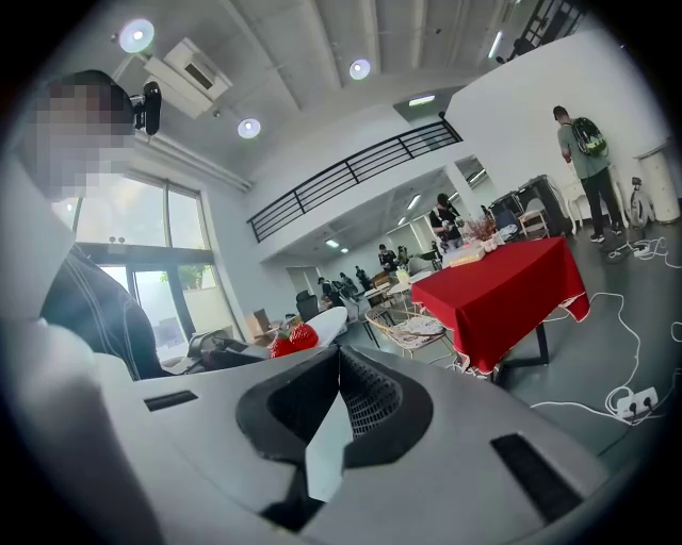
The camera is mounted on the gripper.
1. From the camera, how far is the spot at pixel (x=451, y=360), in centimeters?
106.3 centimeters
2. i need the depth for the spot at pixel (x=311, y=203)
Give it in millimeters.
3735 millimeters
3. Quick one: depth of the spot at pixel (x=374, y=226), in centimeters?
531.9 centimeters
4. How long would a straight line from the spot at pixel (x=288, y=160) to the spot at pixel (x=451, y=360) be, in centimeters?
507.0 centimeters
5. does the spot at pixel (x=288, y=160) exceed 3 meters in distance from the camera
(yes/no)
Yes
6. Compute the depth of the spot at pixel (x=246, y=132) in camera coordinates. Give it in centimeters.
256.0 centimeters
